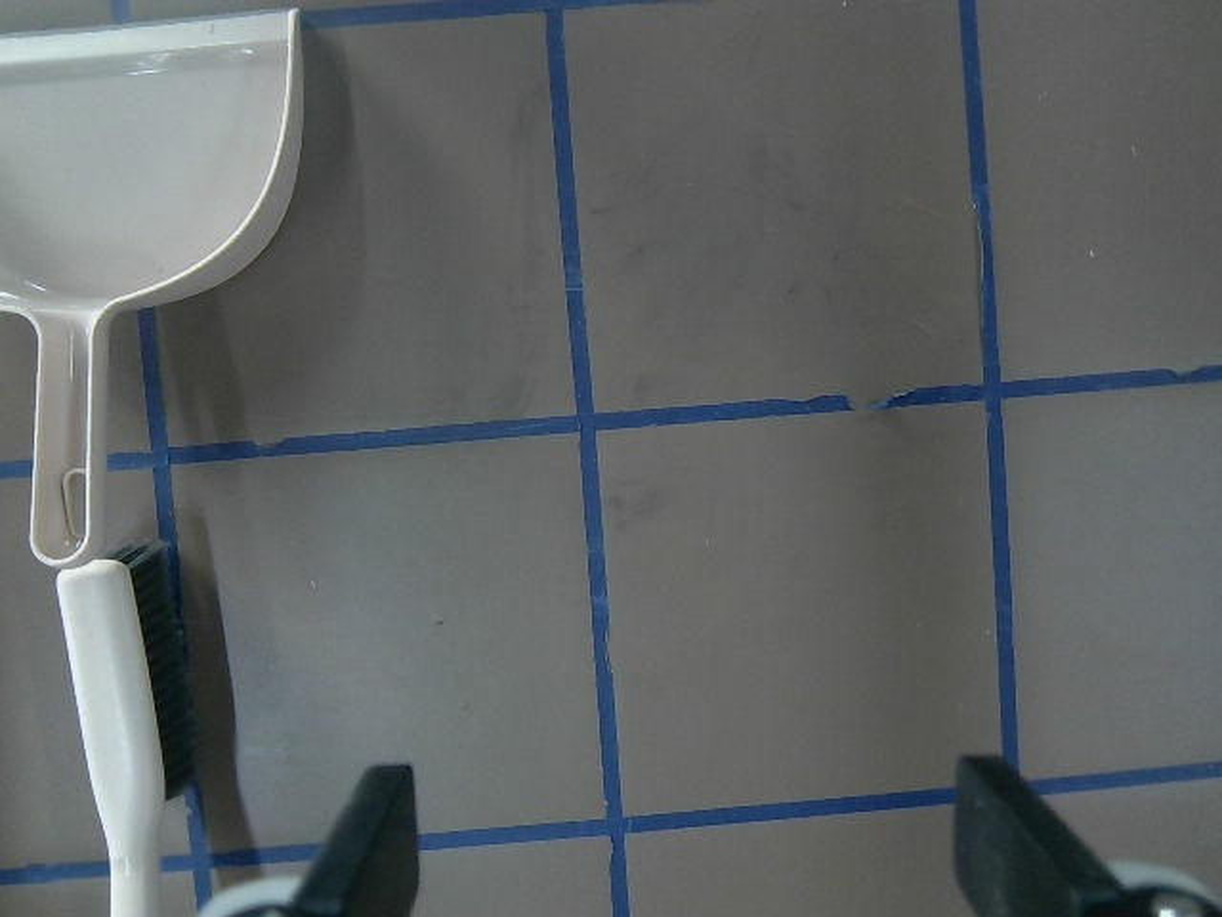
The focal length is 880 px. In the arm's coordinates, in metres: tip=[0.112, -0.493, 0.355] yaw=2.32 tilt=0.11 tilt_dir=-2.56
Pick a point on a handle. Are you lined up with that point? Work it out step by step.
Handle: pixel (73, 342)
Spot straight below the gripper: (628, 564)
Offset right in the picture: about -0.284 m
Offset up in the picture: about 0.126 m
Picture right, in the arm's axes = (cos(yaw), sin(yaw)) = (cos(2.32), sin(2.32)) = (-0.681, 0.732)
Picture up, in the arm's axes = (-sin(yaw), cos(yaw)) = (-0.732, -0.681)
Move = offset right * picture right + offset up * picture up = -0.284 * (-0.681, 0.732) + 0.126 * (-0.732, -0.681) = (0.101, -0.294) m
New position = tip + move = (0.112, -0.493) + (0.101, -0.294) = (0.213, -0.787) m
Length of the move = sqrt(0.101^2 + (-0.294)^2) = 0.311 m
Lined up (within 0.02 m)? 0.311 >= 0.02, so no
